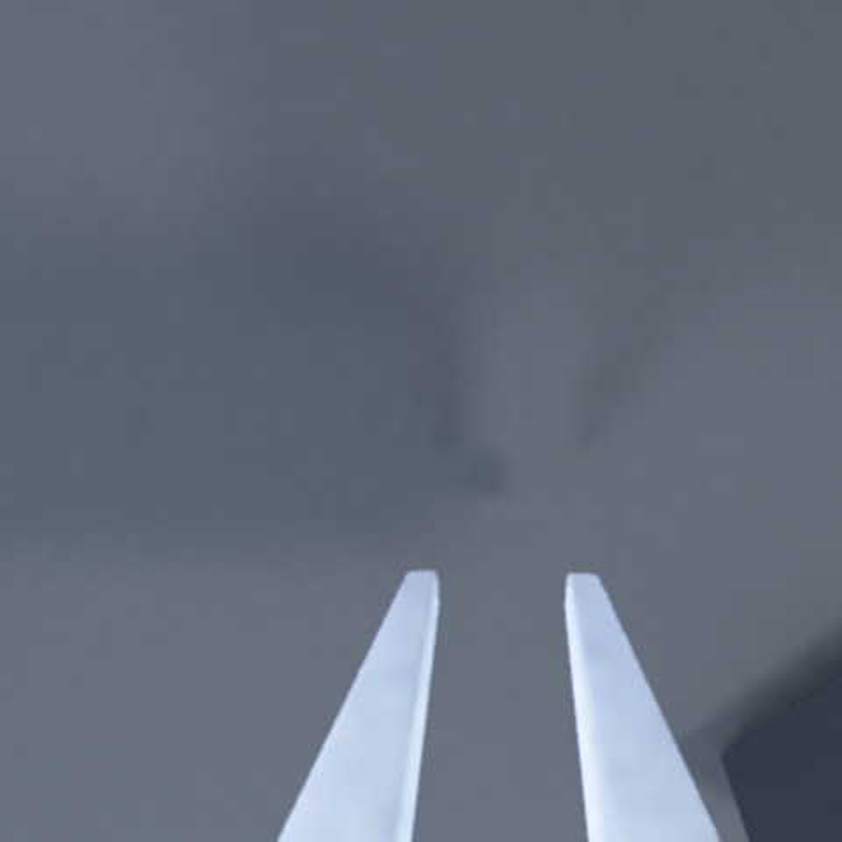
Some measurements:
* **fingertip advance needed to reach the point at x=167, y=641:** 3 cm
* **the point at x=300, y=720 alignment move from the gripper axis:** left: 5 cm, down: 7 cm
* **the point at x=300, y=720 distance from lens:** 19 cm
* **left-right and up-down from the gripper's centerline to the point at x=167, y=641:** left: 8 cm, down: 4 cm
